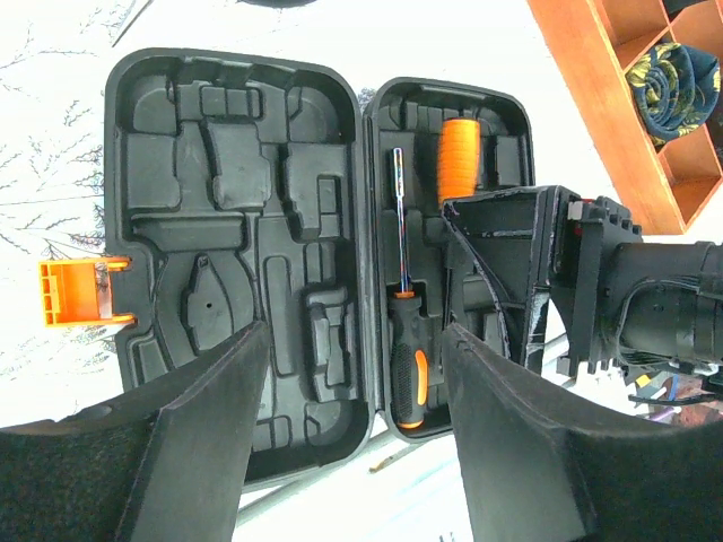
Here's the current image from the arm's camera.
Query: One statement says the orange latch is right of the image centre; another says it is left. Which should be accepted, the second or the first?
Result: The second
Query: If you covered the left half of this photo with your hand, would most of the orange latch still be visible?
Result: No
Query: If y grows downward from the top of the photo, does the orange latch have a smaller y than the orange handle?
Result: No
